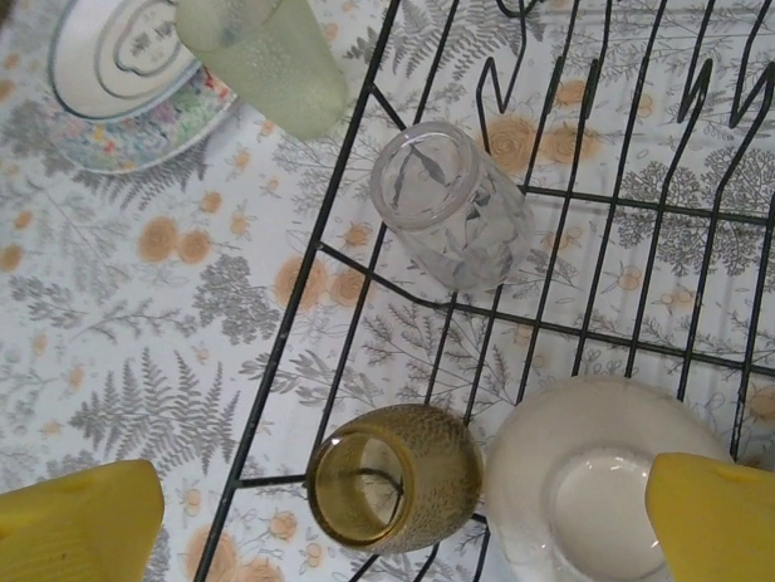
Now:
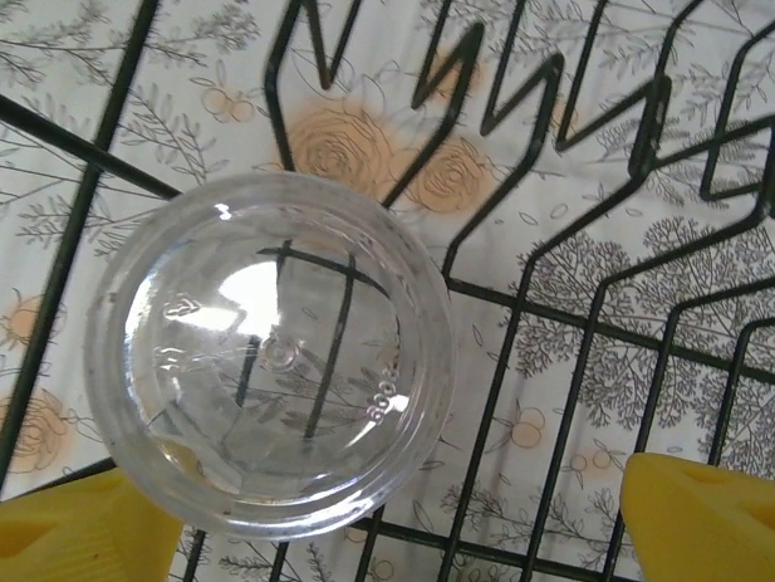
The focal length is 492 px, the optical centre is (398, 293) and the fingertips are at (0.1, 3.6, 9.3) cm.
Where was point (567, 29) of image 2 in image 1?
[641, 57]
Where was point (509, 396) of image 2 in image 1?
[615, 260]
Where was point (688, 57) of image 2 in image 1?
[729, 55]
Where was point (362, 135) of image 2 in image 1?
[520, 130]
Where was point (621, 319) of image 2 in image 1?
[691, 211]
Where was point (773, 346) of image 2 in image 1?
out of view
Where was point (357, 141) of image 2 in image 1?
[518, 134]
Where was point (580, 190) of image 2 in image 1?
[656, 140]
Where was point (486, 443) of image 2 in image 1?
[601, 286]
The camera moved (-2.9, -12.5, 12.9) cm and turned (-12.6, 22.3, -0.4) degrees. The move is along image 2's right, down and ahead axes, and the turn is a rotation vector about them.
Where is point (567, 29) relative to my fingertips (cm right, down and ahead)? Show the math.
In image 1: (641, 57)
Lens distortion: small
Without the rotation = (641, 57) rotated by (12.6, -22.3, 0.4) degrees = (450, -56)
Shift in x = 450 - 567 = -117 px
Pixels from centre = 450 - 398 = 52 px
Depth = (focal length * move right - pixels from centre * move ahead) / shift = (492 * (-2.9) - 52 * 12.9) / (-117) = (-1426.8 - 670.8) / (-117) = -2097.6 / (-117) = 17.9 cm
Right of the camera = (x - centre x) * depth / focal length = (567 - 398) * 17.9 / 492 = 6.1 cm
Down from the camera = (y - centre y) * depth / focal length = (29 - 293) * 17.9 / 492 = -9.6 cm
From the fingertips = (right, down, depth) - fingertips = (6.1, -9.6, 17.9) - (0.1, 3.6, 9.3) = (6.0, -13.2, 8.6) cm
Between the fingers? no
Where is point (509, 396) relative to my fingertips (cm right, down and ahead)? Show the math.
In image 1: (615, 260)
Lens distortion: small
Without the rotation = (615, 260) rotated by (12.6, -22.3, 0.4) degrees = (415, 155)
Shift in y = 155 - 396 = -241 px
Pixels from centre = 155 - 293 = -138 px
Depth = (focal length * move down - pixels from centre * move ahead) / shift = (492 * (-12.5) - (-138) * 12.9) / (-241) = (-6150 - (-1780.2)) / (-241) = -4369.8 / (-241) = 18.1 cm
Right of the camera = (x - centre x) * depth / focal length = (509 - 398) * 18.1 / 492 = 4.1 cm
Down from the camera = (y - centre y) * depth / focal length = (396 - 293) * 18.1 / 492 = 3.8 cm
From the fingertips = (right, down, depth) - fingertips = (4.1, 3.8, 18.1) - (0.1, 3.6, 9.3) = (4.0, 0.2, 8.8) cm
Between the fingers? no
